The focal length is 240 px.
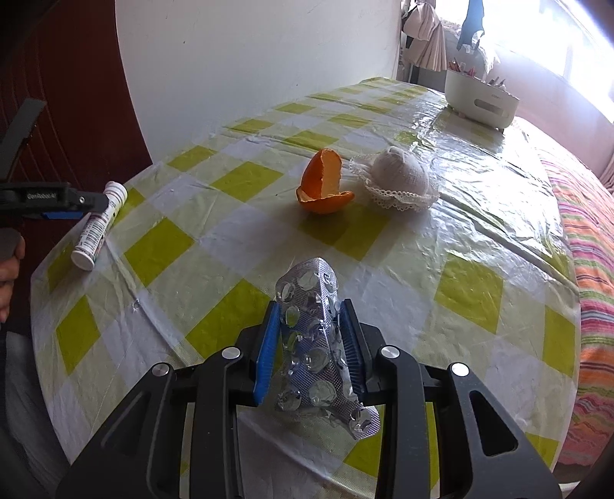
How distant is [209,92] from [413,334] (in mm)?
610

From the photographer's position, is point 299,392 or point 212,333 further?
point 212,333

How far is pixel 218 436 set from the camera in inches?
1.67

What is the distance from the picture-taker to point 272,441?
86 mm

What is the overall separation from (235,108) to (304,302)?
0.60 m

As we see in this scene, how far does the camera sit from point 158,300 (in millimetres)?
136

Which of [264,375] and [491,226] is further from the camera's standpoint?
[491,226]

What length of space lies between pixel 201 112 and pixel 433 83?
73.79 inches

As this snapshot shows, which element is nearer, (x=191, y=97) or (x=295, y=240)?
(x=295, y=240)

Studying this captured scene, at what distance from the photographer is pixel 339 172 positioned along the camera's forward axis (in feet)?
0.60

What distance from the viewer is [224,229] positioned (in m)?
0.18

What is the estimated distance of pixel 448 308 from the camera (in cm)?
13.1

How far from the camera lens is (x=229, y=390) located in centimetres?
6.3

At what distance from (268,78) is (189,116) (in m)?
0.27

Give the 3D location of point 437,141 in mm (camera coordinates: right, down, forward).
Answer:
(201, -170, 299)

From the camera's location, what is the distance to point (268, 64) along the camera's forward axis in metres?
0.51

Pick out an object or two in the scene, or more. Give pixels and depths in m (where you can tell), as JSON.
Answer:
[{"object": "striped blanket", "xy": [591, 269]}, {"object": "crumpled silver blister pack", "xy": [317, 346], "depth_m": 0.101}, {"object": "white lacy cloth ball", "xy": [399, 180], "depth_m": 0.166}, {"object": "orange peel", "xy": [324, 184], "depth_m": 0.173}]

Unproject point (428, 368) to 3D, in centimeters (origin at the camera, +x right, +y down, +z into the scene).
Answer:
(4.5, 4.4, 7.3)
